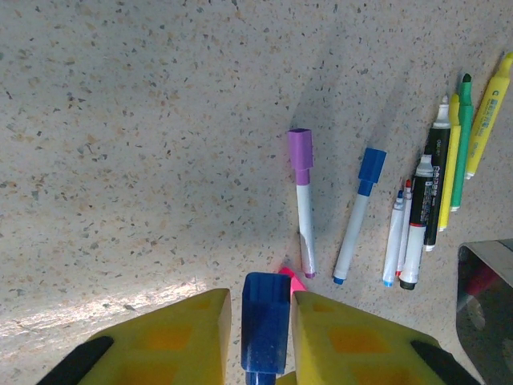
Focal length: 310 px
sideways and up-down gripper shift to the purple cap near (x=300, y=149)	Right by 2 centimetres / up by 1 centimetre
TCP lateral offset to the blue cap near (x=372, y=164)	Right by 8 centimetres
the blue cap near (x=372, y=164) depth along approach from the fingertips	15 centimetres
